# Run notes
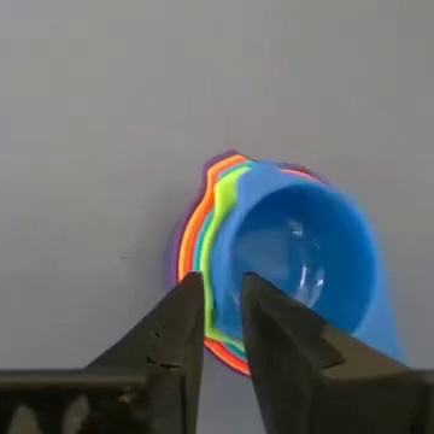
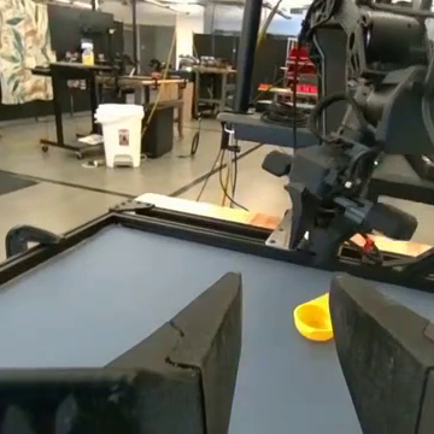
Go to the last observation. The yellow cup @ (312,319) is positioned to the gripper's right.
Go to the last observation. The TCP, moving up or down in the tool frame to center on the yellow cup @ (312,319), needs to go 8 inches down.
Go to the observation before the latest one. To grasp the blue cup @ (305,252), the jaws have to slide right.
